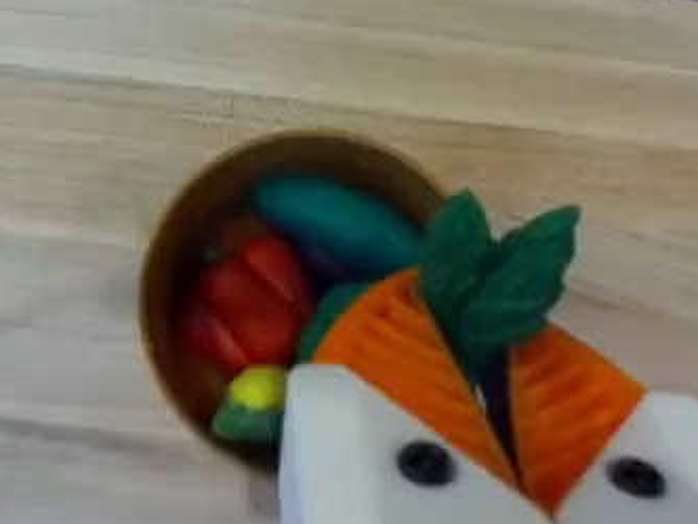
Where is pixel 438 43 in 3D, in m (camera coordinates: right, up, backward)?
(0.048, 0.121, -0.435)

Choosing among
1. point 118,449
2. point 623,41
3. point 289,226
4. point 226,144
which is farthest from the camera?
point 623,41

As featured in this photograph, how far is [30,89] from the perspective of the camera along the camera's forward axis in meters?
0.400

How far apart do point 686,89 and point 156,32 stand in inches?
11.55

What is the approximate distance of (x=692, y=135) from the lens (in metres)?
0.442

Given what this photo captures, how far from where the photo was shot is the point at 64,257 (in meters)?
0.384

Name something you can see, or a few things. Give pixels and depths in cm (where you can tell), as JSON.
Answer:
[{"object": "vegetable", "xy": [499, 276]}, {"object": "bucket", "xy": [194, 253], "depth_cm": 33.8}]

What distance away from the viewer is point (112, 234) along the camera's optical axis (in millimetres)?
390

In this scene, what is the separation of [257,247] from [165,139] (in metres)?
0.106

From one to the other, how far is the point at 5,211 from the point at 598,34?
1.109 feet

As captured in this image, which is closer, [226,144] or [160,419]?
[160,419]

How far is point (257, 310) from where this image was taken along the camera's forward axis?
1.046 ft

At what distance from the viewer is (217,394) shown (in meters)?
0.315

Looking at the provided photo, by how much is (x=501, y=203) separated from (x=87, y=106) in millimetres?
228

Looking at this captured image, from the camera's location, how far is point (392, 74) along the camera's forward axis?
0.428 m

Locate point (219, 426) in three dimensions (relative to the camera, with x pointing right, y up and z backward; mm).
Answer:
(-48, -60, -276)

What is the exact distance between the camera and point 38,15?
409 millimetres

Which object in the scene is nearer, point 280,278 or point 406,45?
point 280,278
